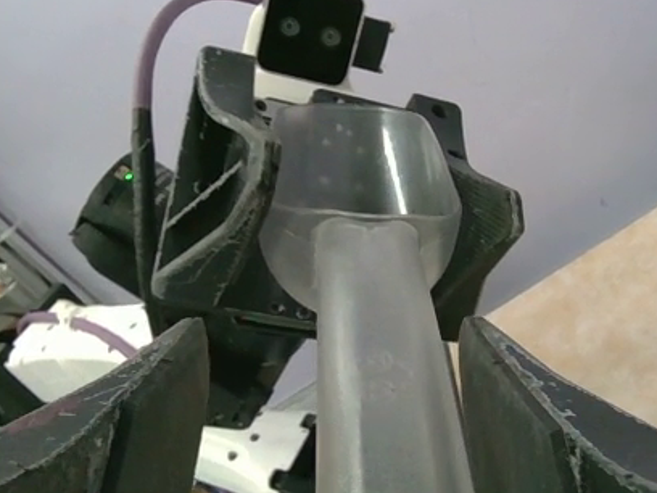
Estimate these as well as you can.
what depth is the surface at (16, 471) at
Answer in inches. Answer: approximately 2.8 inches
Ranking the surface at (574, 485) and the surface at (8, 10) by distance from the camera, which comes out farther? Answer: the surface at (8, 10)
Check whether the surface at (39, 186) lies at a greater depth than the surface at (247, 132). Answer yes or no. Answer: yes
Could you estimate how far the surface at (95, 405) is from the camera (inches)? Answer: approximately 3.7 inches
I'm wondering how far the surface at (16, 471) is from the surface at (8, 10). Answer in inches. Answer: approximately 26.0 inches
